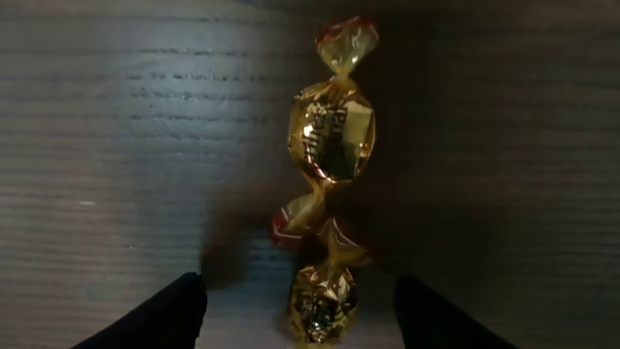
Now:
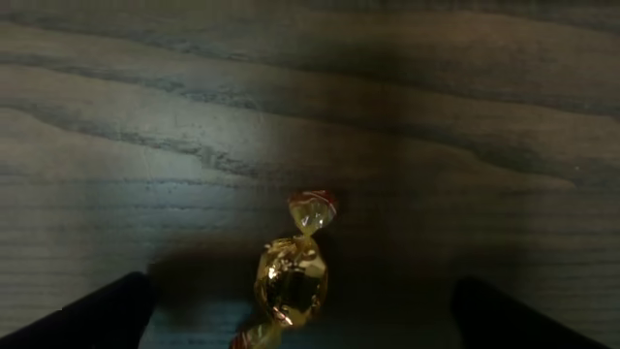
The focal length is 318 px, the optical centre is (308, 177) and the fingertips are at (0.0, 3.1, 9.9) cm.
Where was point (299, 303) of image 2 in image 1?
[344, 155]
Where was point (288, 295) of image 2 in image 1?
[327, 144]
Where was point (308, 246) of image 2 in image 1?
[346, 87]
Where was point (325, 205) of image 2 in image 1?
[362, 30]
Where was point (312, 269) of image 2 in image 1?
[355, 109]
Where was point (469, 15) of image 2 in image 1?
out of view
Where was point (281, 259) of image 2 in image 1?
[317, 102]
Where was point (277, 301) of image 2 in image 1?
[318, 155]
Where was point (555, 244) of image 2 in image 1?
out of view
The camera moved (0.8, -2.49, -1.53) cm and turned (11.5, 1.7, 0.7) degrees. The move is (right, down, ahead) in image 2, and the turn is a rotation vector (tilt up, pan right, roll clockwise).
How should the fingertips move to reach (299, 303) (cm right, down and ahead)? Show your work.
Match in image 1: (344, 155)
Lens distortion: small
With the camera's turn undone = (344, 155) rotated by (-11.5, -1.7, -0.7) degrees = (335, 219)
Disparity in y = 219 − 303 = -84 px
Pixels from centre = 219 − 177 = 42 px
Depth = (focal length × move down − pixels from centre × move ahead) ÷ disparity = (318 × (-2.49) − 42 × (-1.53)) ÷ (-84) = (-791.82 − (-64.26)) ÷ (-84) = -727.56 ÷ (-84) = 8.7 cm
Right of the camera = (x − centre x) × depth ÷ focal length = (299 − 308) × 8.7 ÷ 318 = -0.2 cm
Down from the camera = (y − centre y) × depth ÷ focal length = (303 − 177) × 8.7 ÷ 318 = 3.4 cm
Offset = (right, down, depth) − fingertips = (-0.2, 3.4, 8.7) − (0.0, 3.1, 9.9) = (-0.2, 0.3, -1.2) cm
Is that point where the fingertips would close? yes
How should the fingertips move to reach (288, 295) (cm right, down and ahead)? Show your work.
Match in image 1: (327, 144)
Lens distortion: small
With the camera's turn undone = (327, 144) rotated by (-11.5, -1.7, -0.7) degrees = (317, 208)
Disparity in y = 208 − 295 = -87 px
Pixels from centre = 208 − 177 = 31 px
Depth = (focal length × move down − pixels from centre × move ahead) ÷ disparity = (318 × (-2.49) − 31 × (-1.53)) ÷ (-87) = (-791.82 − (-47.43)) ÷ (-87) = -744.39 ÷ (-87) = 8.6 cm
Right of the camera = (x − centre x) × depth ÷ focal length = (288 − 308) × 8.6 ÷ 318 = -0.5 cm
Down from the camera = (y − centre y) × depth ÷ focal length = (295 − 177) × 8.6 ÷ 318 = 3.2 cm
Offset = (right, down, depth) − fingertips = (-0.5, 3.2, 8.6) − (0.0, 3.1, 9.9) = (-0.5, 0.1, -1.3) cm
Is that point where the fingertips would close? yes
